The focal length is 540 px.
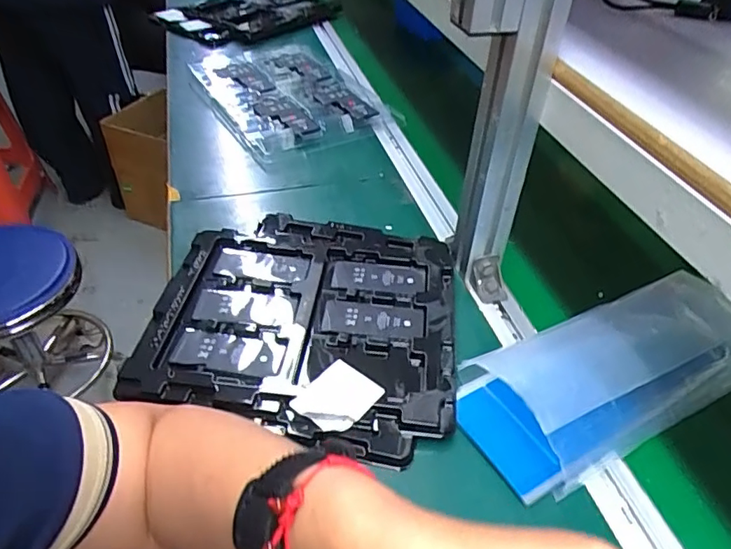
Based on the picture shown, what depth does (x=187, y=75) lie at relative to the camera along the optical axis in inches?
36.63

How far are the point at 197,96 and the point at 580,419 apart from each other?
0.775 metres

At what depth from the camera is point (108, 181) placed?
65.27 inches

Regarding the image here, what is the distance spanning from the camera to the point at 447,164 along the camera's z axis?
1.534 meters

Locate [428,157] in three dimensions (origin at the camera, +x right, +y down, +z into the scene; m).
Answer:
(0.171, -0.316, 1.454)

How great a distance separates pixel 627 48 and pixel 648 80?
0.056 meters

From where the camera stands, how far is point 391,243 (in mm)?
582

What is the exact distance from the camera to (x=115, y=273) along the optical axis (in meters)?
1.567

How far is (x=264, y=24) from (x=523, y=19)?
806mm

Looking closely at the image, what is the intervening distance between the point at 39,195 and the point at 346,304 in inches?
61.57

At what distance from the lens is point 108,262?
1.583 metres

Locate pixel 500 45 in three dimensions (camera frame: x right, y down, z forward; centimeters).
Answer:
(10.5, -17.8, 41.8)

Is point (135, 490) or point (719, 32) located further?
point (719, 32)

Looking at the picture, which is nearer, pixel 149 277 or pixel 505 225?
pixel 505 225

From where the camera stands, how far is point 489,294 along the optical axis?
21.62 inches

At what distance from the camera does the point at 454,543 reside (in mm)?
183

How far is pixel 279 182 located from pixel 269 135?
117 mm

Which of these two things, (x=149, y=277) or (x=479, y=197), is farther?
(x=149, y=277)

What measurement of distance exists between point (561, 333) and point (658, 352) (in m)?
0.076

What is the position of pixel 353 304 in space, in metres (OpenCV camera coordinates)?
(-0.011, 0.028, 0.513)

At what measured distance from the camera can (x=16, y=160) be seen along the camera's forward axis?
167.0 centimetres

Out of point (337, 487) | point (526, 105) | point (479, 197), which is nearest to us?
point (337, 487)

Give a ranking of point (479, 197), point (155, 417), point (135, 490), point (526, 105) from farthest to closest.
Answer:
point (479, 197) > point (526, 105) > point (155, 417) > point (135, 490)
